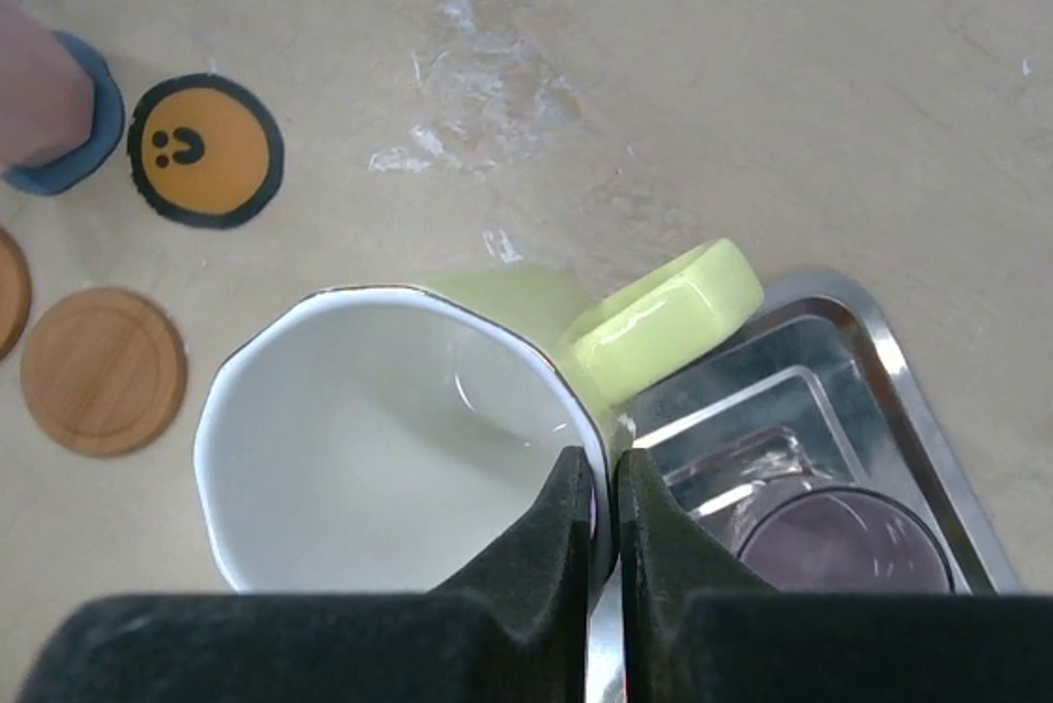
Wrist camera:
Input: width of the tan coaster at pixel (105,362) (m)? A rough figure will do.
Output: Approximately 0.09 meters
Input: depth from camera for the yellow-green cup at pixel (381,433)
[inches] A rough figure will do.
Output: Approximately 7 inches
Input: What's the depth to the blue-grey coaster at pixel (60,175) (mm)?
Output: Approximately 399 millimeters
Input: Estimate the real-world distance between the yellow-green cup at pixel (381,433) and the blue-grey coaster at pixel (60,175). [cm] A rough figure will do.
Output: Approximately 35 centimeters
